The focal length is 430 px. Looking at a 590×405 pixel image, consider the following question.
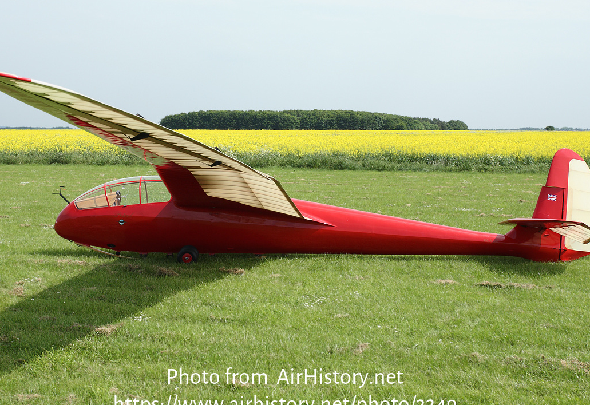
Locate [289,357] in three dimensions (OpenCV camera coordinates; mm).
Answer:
(-55, 1590, 4419)

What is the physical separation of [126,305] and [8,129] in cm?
6002

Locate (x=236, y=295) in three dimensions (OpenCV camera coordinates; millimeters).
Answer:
(-829, 1315, 6076)

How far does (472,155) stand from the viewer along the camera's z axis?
86.6 feet

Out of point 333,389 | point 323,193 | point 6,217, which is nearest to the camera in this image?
point 333,389

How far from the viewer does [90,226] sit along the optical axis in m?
7.35

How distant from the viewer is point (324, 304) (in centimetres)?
581

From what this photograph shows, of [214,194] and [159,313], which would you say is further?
[214,194]

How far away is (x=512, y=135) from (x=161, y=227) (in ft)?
137

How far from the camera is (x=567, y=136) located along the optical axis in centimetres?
3733

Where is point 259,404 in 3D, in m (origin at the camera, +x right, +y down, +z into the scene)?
(-0.30, 1.72, 3.67)

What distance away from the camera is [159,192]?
7452mm

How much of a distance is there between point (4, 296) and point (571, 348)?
706cm

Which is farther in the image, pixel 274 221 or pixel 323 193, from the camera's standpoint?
pixel 323 193

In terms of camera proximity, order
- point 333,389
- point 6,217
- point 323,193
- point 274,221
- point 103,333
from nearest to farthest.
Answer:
point 333,389 < point 103,333 < point 274,221 < point 6,217 < point 323,193

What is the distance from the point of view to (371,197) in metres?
15.1

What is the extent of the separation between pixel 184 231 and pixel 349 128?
74.0m

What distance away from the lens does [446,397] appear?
380cm

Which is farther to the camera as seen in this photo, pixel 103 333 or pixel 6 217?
pixel 6 217

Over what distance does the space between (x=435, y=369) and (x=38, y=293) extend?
17.5 ft

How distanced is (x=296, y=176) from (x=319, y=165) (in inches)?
180

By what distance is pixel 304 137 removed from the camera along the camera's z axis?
39.6m

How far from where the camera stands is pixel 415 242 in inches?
288
